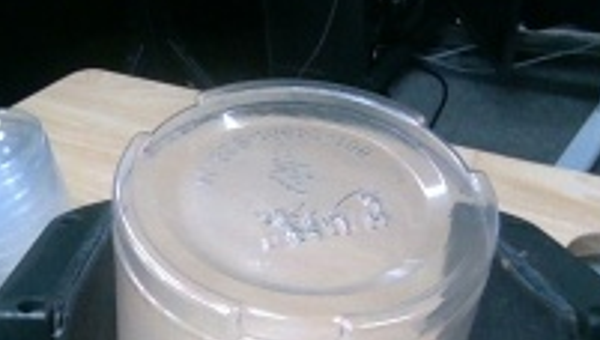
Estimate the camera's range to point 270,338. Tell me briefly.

From the lens, point 270,338 is about 2.8 in away.

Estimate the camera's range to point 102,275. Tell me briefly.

From the lens, point 102,275 is about 3.2 in away.

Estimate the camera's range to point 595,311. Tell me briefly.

From the lens, point 595,311 is about 2.9 in away.

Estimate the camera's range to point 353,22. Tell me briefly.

From the lens, point 353,22 is about 64.8 in away.

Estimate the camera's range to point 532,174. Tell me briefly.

From the lens, point 532,174 is about 18.8 in away.

